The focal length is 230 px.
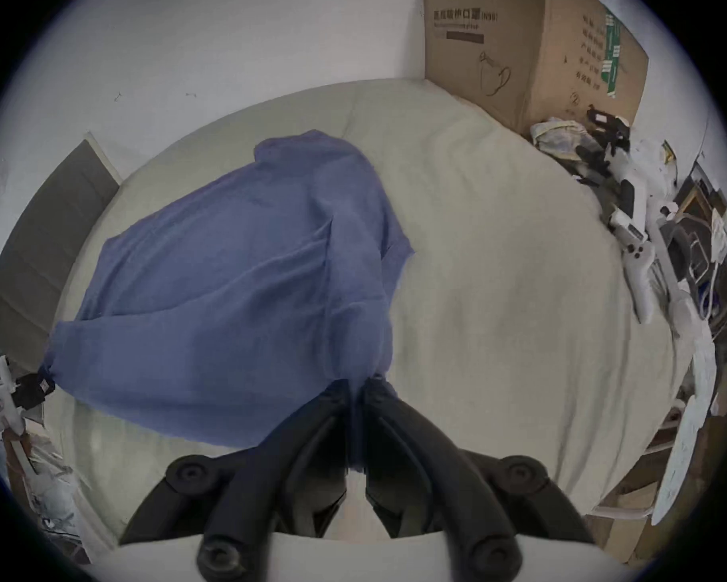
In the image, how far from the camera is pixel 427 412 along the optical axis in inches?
5.53

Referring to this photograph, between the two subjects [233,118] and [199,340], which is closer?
[199,340]

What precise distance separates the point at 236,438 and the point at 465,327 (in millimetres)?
200

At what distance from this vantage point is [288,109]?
0.471 metres

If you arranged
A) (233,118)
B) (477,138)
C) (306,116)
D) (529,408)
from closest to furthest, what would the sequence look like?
1. (529,408)
2. (477,138)
3. (306,116)
4. (233,118)

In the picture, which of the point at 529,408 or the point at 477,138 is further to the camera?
the point at 477,138

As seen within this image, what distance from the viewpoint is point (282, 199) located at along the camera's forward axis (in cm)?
23.7

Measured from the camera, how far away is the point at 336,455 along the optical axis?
0.238ft

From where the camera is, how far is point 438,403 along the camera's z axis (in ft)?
0.469

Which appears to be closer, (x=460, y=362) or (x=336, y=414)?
(x=336, y=414)

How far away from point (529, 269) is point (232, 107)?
1054 millimetres

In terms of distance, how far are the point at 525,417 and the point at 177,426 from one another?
0.291 metres

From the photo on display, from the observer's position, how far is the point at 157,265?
219 millimetres

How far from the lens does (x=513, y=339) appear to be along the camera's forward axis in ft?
0.521

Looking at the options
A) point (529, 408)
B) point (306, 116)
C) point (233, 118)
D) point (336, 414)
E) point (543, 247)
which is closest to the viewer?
point (336, 414)

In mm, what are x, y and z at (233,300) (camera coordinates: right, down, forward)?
(-119, 9, 185)

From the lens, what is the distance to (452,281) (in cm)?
18.8

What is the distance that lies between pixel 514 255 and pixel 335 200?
0.630 ft

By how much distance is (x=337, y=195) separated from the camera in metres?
0.222

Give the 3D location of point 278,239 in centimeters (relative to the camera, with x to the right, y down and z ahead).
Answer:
(-8.6, -5.3, 21.5)

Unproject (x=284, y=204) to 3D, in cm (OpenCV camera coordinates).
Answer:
(-8.8, -9.7, 23.3)

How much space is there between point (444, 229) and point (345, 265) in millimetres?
110
